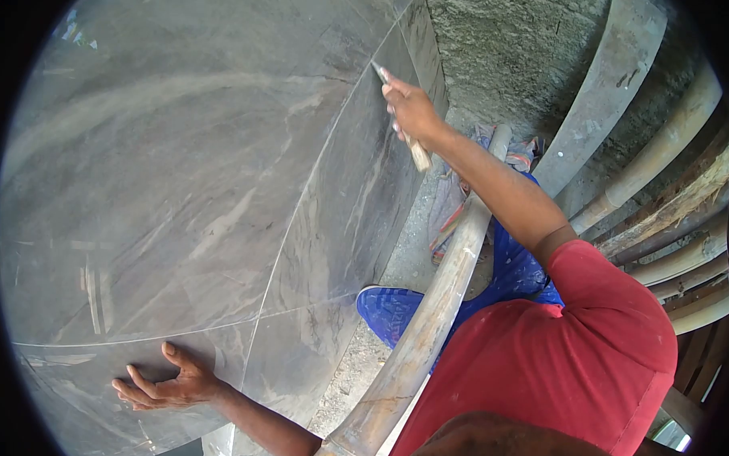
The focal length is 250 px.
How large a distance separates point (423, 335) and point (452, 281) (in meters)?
0.10

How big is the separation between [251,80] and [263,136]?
2.72 inches

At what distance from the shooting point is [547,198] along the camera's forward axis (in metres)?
0.29

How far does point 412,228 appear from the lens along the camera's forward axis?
0.92 meters

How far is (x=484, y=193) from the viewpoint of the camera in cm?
32.6

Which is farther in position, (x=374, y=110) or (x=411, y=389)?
(x=374, y=110)

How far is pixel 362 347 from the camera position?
95.0 cm

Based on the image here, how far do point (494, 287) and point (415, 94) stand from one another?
0.47 metres

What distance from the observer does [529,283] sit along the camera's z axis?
1.554 ft

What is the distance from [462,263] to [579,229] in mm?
423

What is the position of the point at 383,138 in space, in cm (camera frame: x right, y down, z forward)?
(4.1, -19.2, 50.5)

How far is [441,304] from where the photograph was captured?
33.2cm

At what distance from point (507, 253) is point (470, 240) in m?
0.21

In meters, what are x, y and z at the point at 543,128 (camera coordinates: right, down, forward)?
(0.637, -0.365, 0.658)

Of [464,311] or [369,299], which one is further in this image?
[369,299]

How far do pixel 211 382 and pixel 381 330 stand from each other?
1.729 ft

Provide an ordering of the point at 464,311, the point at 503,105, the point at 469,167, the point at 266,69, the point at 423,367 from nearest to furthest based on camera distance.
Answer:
1. the point at 266,69
2. the point at 423,367
3. the point at 469,167
4. the point at 464,311
5. the point at 503,105

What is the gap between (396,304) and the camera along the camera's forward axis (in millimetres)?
691

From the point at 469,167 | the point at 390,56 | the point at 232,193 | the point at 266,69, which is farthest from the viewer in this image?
the point at 390,56

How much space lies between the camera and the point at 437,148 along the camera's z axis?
1.095 feet

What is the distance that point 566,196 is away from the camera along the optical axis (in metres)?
0.71

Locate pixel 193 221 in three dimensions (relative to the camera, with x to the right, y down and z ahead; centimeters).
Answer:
(-17.8, -0.8, 21.1)

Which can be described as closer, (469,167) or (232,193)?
(232,193)
